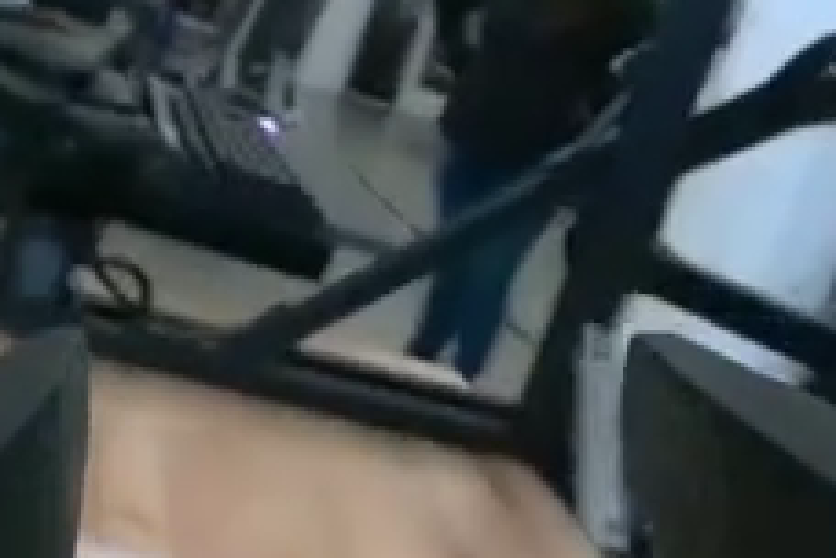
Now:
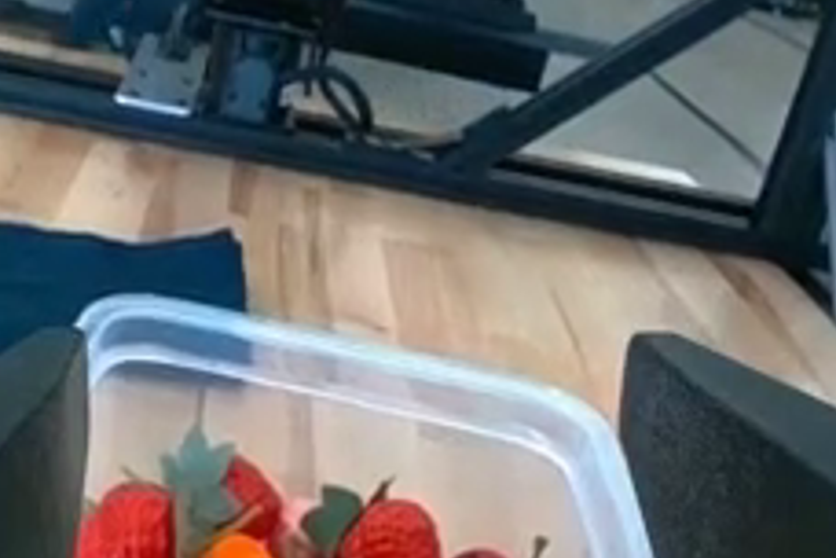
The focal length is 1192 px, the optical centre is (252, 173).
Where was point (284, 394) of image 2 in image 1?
out of view
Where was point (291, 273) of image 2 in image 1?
hidden
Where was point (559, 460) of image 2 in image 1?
out of view
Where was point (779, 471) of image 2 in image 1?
on the gripper
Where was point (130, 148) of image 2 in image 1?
out of view
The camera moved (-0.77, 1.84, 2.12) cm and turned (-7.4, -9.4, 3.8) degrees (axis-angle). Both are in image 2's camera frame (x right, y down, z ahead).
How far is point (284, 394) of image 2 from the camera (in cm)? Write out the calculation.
Match in image 1: out of view, so can't triangulate
Depth by eye ≈ 39.8 cm
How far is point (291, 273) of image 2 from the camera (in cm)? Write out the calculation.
Match in image 1: hidden, so can't triangulate
Depth by eye ≈ 59.4 cm
